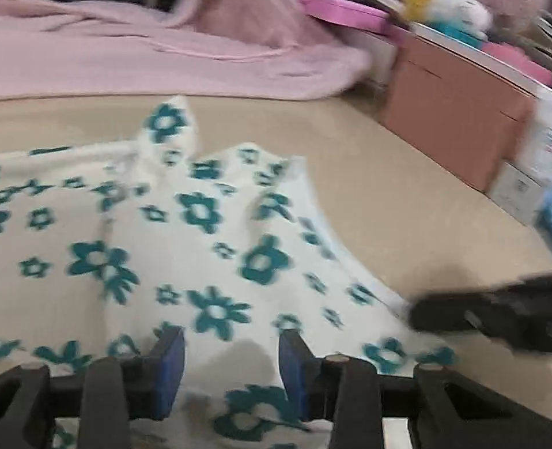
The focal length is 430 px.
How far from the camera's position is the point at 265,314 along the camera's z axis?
0.197 m

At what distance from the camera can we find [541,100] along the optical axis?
0.384 metres

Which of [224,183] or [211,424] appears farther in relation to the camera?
[224,183]

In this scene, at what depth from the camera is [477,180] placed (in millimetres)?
447

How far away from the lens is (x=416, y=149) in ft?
1.652

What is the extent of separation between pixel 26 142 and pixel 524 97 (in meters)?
0.473

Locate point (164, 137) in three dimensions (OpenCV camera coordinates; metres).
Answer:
(-0.074, -0.059, 0.278)

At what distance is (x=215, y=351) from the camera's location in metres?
0.172

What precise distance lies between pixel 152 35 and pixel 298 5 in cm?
22.9

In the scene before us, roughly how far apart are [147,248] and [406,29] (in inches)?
21.83

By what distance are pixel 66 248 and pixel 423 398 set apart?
191 millimetres

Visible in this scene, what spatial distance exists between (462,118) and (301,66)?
242 millimetres

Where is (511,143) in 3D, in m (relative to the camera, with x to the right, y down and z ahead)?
(0.261, -0.090, 0.416)

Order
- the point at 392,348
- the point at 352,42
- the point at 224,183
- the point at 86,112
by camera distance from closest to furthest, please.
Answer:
the point at 392,348
the point at 224,183
the point at 86,112
the point at 352,42

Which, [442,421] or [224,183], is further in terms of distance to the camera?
[224,183]

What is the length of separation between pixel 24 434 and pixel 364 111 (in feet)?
1.869

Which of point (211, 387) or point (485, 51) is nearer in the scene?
point (211, 387)

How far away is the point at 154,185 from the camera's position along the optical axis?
0.249 meters

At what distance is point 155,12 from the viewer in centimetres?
64.0

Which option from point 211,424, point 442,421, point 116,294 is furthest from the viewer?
point 116,294

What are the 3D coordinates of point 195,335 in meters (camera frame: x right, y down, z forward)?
(-0.033, 0.047, 0.174)

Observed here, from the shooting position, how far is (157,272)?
0.636 ft

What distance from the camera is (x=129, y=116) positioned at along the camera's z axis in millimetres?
365
